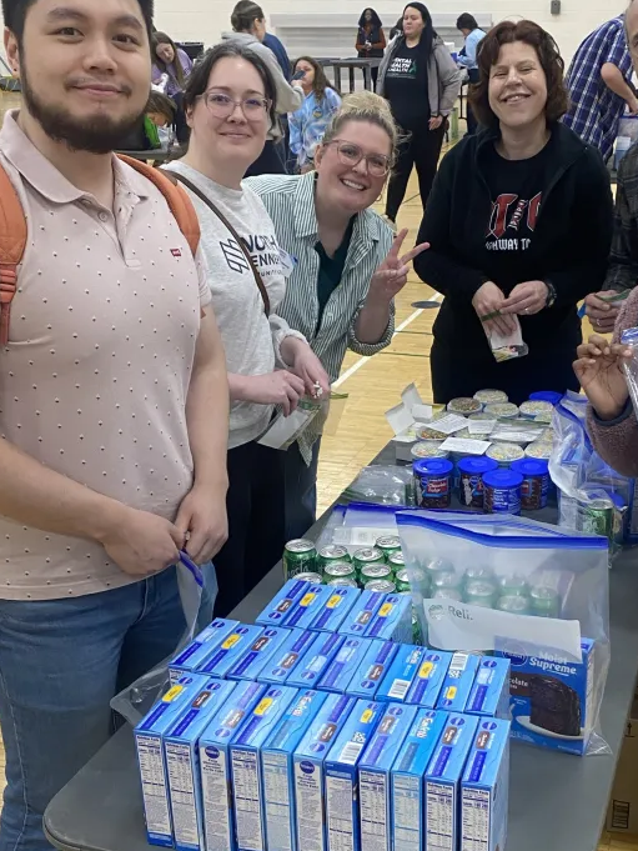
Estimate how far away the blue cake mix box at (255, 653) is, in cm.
164.0
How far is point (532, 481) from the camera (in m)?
2.363
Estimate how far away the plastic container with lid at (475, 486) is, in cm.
237.7
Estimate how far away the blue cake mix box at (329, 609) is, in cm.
180.7
